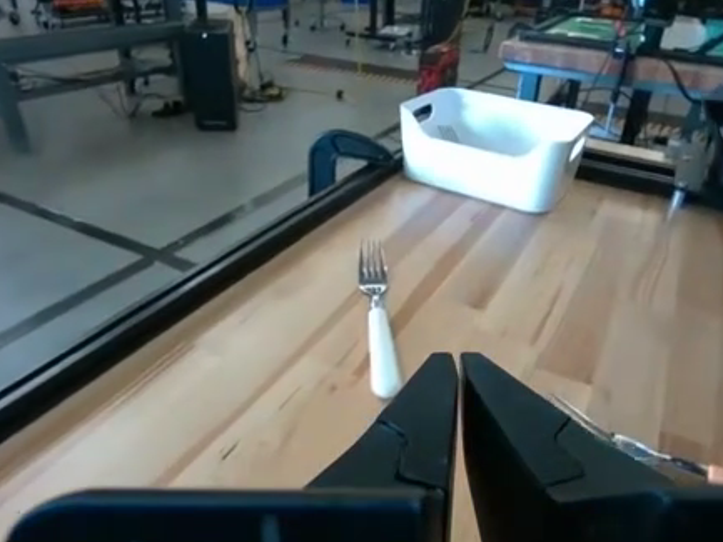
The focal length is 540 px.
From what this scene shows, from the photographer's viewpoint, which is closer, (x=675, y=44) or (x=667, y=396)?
(x=667, y=396)

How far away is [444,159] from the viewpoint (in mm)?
591

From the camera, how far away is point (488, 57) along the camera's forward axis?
4891 mm

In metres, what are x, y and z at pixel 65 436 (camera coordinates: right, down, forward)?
(-0.162, 0.091, 0.310)

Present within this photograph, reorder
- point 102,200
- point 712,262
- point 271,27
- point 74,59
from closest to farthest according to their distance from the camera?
point 712,262 < point 102,200 < point 74,59 < point 271,27

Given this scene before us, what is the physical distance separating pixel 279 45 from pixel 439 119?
5.26 metres

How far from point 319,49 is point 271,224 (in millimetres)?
5362

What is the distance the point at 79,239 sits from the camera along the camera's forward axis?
2.39 meters

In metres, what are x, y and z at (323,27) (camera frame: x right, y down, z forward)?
(-0.396, -2.603, 5.890)

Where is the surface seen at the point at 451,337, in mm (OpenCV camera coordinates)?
(65, 48, 386)

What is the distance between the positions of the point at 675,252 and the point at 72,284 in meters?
2.10

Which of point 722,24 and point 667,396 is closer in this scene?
point 667,396

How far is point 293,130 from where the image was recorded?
3686 millimetres

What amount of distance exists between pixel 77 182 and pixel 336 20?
401.5 cm

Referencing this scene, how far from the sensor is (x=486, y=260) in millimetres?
481

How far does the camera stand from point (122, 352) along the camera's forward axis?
0.36 m

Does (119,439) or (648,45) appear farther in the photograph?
(648,45)

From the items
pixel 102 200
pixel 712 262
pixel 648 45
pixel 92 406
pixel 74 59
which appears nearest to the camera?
pixel 92 406

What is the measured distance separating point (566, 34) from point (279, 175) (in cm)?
178.3

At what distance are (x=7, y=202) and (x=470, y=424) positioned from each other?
3097 mm

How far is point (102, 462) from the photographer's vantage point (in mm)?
294

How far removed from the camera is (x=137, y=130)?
3.58 m

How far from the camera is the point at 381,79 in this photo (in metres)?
5.08
